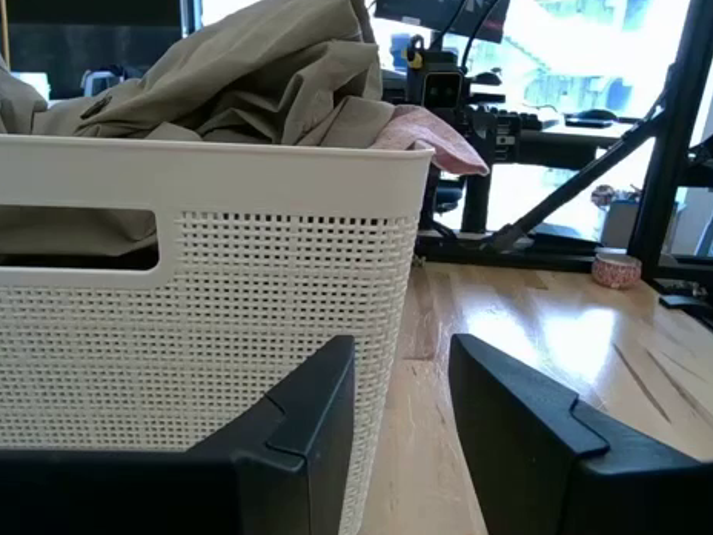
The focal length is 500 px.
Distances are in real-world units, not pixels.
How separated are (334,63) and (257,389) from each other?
18.4cm

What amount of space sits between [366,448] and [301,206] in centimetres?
13.9

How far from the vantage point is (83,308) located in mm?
209

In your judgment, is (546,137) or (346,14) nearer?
(346,14)

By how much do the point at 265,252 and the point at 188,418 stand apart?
9.7 cm

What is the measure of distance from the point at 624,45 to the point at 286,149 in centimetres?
388.7

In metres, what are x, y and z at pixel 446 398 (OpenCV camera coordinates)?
(0.088, 0.129, 0.489)

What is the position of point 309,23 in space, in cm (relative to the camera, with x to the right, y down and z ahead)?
(-2.6, -13.6, 27.6)

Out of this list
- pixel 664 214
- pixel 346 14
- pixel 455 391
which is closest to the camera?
pixel 455 391

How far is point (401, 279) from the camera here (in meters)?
0.223

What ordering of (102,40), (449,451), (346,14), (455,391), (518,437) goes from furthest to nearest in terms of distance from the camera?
(102,40)
(449,451)
(346,14)
(455,391)
(518,437)

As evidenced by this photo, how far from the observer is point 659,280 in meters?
0.845

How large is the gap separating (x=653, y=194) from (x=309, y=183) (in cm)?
79.5

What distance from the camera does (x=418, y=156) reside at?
193 mm

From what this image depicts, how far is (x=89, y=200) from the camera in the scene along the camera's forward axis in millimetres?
185

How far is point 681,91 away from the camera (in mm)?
760

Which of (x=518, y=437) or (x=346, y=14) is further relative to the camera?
(x=346, y=14)

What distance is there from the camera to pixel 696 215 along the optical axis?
10.883ft

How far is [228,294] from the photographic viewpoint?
21.1 cm

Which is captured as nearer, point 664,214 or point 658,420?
point 658,420

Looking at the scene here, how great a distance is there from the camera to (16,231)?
0.245 metres

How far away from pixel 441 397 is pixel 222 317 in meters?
0.328

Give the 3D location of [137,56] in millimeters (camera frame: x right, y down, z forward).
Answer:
(-1539, -1482, 3434)
